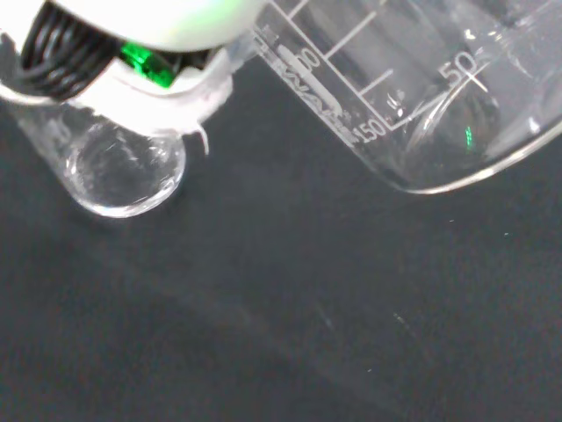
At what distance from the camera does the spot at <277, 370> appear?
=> Approximately 25.0 centimetres
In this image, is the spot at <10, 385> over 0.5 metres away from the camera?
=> No
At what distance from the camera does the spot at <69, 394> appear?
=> Approximately 24.6 centimetres
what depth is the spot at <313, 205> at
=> Approximately 28.9 centimetres
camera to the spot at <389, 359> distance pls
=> Approximately 25.2 centimetres
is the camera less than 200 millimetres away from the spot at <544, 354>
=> No
